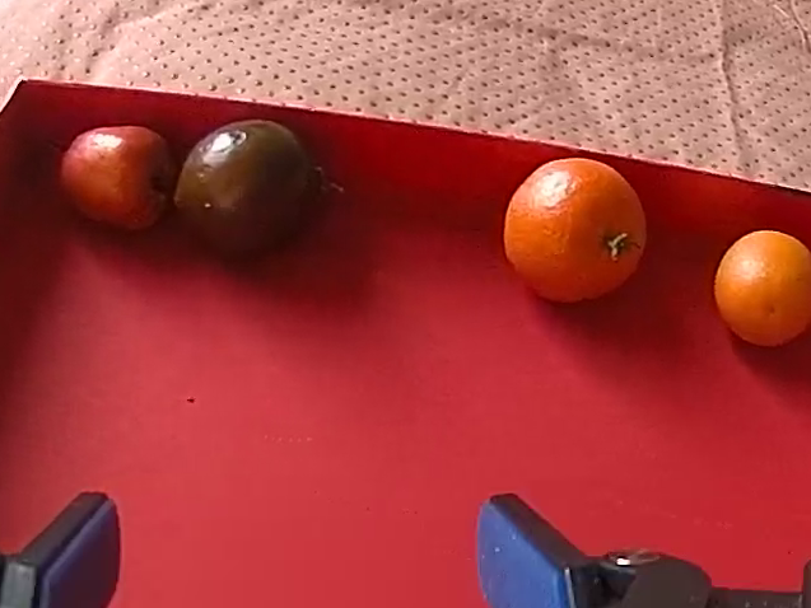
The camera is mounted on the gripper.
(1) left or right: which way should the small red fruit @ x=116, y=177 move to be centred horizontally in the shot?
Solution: right
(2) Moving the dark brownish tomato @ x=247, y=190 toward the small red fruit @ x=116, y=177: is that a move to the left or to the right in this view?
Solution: left
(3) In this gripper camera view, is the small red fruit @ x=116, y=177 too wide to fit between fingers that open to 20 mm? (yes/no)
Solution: yes
